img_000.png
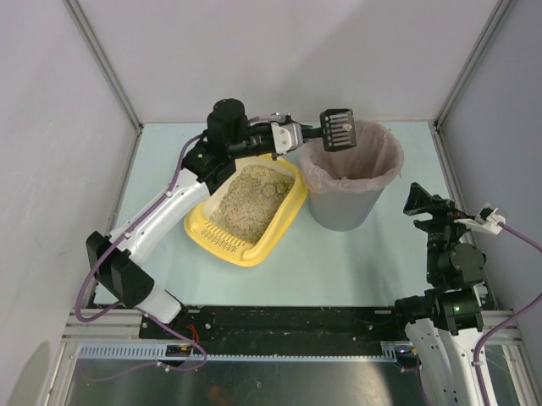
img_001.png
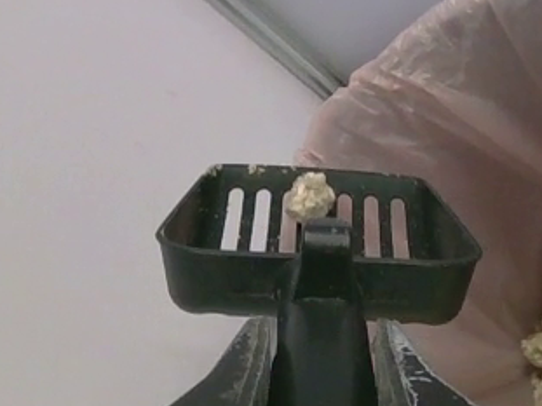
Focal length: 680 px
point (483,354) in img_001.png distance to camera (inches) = 18
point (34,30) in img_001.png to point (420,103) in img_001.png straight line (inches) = 16
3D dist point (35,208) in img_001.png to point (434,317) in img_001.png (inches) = 18
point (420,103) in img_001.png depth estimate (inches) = 15
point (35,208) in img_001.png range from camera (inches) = 23
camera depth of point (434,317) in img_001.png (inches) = 8
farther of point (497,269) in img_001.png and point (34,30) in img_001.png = point (34,30) in img_001.png
